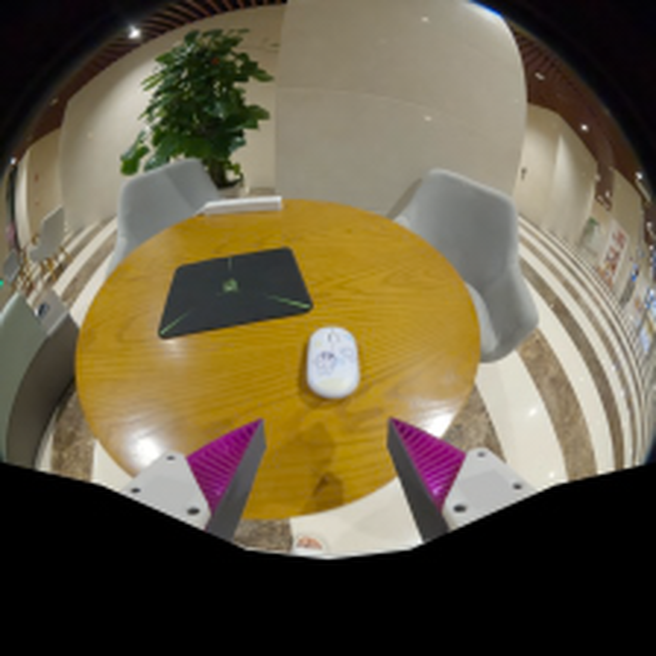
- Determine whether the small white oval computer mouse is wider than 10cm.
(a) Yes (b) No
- (b)
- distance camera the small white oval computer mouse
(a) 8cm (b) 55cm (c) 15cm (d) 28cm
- (d)
